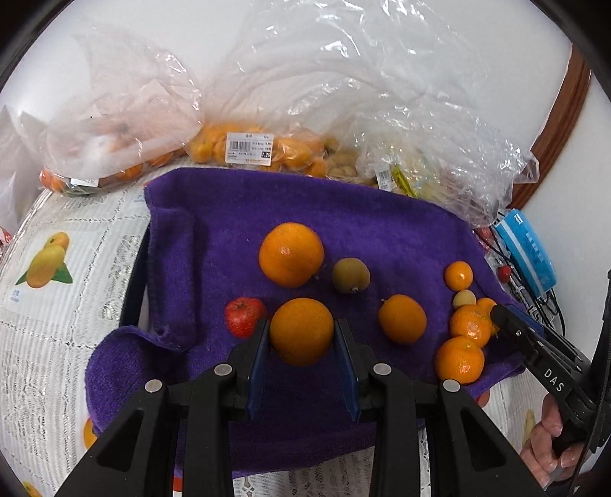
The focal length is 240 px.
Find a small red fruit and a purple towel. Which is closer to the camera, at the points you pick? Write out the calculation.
Small red fruit: pixel (243, 313), depth ≈ 12.4 cm
Purple towel: pixel (210, 218), depth ≈ 18.3 cm
Depths: 12.4 < 18.3
Closer to the camera: small red fruit
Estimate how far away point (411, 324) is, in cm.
14.1
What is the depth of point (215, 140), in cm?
22.9
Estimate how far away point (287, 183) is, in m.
0.199
